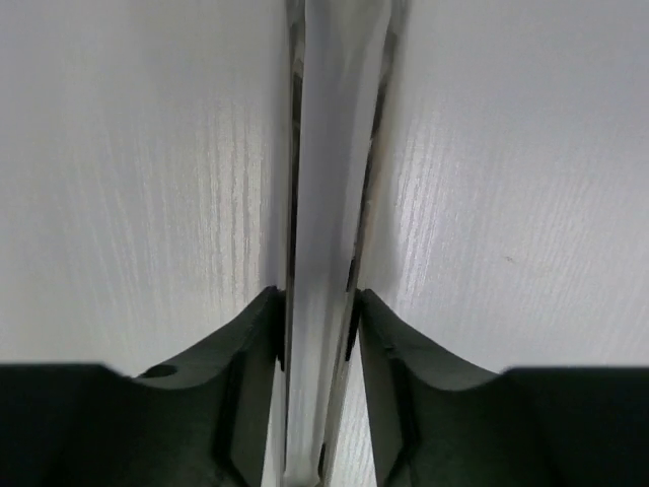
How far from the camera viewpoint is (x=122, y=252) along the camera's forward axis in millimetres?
144

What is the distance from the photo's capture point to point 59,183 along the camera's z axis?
13.3 cm

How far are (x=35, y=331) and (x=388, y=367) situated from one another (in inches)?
5.89

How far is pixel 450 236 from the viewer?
140mm

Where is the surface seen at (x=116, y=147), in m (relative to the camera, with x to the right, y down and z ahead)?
(-0.068, -0.032, 0.128)

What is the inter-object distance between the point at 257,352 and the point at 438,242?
3.05 inches

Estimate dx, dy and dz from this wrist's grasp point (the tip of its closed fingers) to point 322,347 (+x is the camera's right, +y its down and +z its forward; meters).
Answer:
(0.001, 0.021, 0.009)

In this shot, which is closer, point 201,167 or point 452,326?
point 201,167

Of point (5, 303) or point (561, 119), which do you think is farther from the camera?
point (5, 303)

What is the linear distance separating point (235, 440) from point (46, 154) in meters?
0.116

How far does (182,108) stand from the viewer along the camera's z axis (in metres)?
0.122

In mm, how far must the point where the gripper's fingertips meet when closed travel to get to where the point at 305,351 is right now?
25

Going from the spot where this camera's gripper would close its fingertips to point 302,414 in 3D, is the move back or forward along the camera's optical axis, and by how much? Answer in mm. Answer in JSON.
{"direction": "forward", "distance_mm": 27}

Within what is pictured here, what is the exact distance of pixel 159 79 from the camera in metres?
0.119

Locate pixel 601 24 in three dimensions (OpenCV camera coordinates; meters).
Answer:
(0.079, -0.063, 0.111)

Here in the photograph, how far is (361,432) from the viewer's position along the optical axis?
18.1 centimetres

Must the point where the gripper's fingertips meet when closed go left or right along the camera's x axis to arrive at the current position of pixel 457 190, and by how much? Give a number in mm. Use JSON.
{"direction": "right", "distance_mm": 46}

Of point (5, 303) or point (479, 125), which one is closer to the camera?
point (479, 125)

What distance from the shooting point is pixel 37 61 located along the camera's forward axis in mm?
117

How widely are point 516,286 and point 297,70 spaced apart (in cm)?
10.9

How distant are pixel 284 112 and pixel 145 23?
46mm

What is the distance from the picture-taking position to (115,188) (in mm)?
133

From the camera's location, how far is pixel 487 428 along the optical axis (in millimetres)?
46

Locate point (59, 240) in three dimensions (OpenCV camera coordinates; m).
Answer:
(-0.097, -0.002, 0.142)

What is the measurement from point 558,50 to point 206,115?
10.7cm
